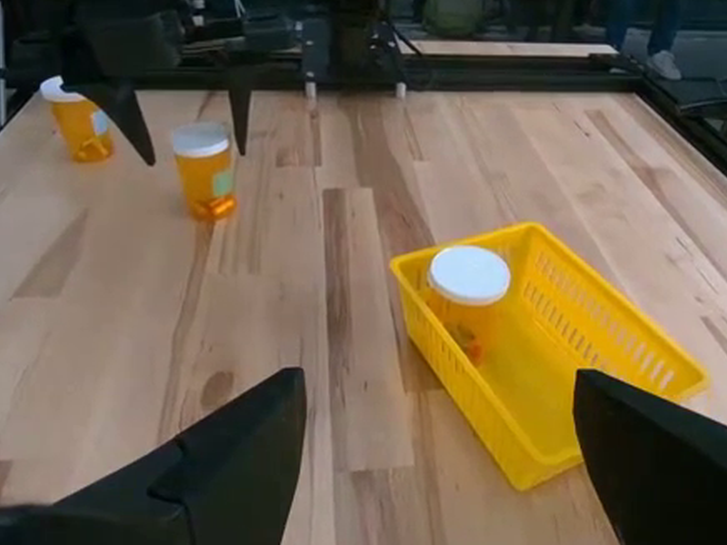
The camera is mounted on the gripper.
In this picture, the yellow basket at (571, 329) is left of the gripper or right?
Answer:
right
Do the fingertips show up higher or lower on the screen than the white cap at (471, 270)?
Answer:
lower
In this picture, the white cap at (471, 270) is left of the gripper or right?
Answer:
right
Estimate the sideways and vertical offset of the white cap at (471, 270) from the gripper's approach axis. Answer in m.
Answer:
right: 0.031, down: 0.037
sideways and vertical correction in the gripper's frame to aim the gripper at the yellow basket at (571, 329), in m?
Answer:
right: 0.102, down: 0.086
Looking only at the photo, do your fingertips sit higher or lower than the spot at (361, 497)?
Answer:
higher
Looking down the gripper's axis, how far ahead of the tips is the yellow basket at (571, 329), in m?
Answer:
0.225
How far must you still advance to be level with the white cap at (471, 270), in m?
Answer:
0.194
